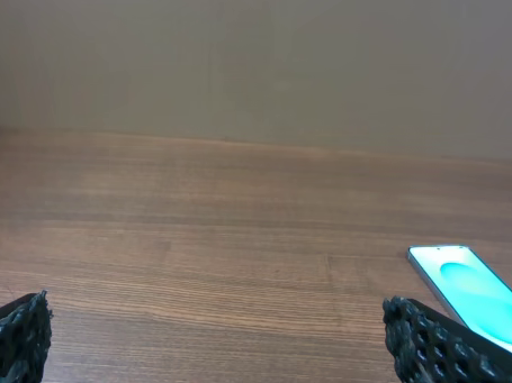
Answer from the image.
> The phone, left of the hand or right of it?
right
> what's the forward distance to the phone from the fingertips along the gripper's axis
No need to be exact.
0.17 m
